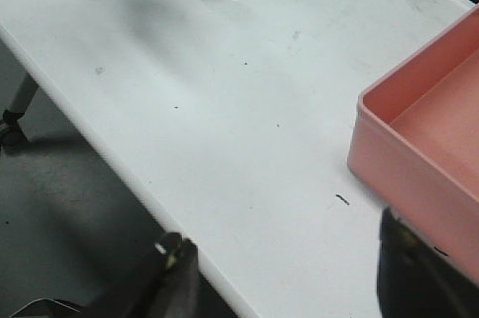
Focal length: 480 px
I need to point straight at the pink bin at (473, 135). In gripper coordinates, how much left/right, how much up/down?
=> 200 mm to the right, 111 mm down
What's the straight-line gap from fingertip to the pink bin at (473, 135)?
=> 441 mm
